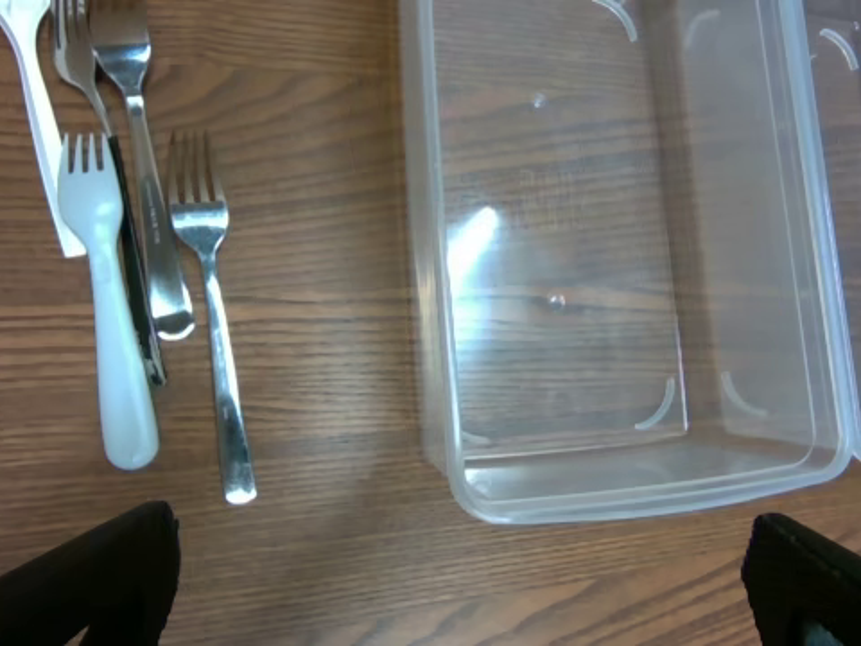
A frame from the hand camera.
<question>In the gripper's frame, what is the left/right and up/down move toward the fork at pixel x=198, y=200? Give it in mm.</question>
<answer>Left: 129 millimeters, up: 3 millimeters</answer>
<question>How far is the thin utensil at pixel x=90, y=185 displaced vertically from the end effector's aim, in the end effector frame? Give it in mm.</question>
<answer>Up: 13 millimeters</answer>
<question>Does reaching the thin utensil at pixel x=90, y=185 mean moving the hand left or right?</question>
<answer>Left</answer>
<question>How far must you still advance to be level with the thin utensil at pixel x=90, y=185? Give it in mm.</question>
<answer>About 194 millimeters</answer>
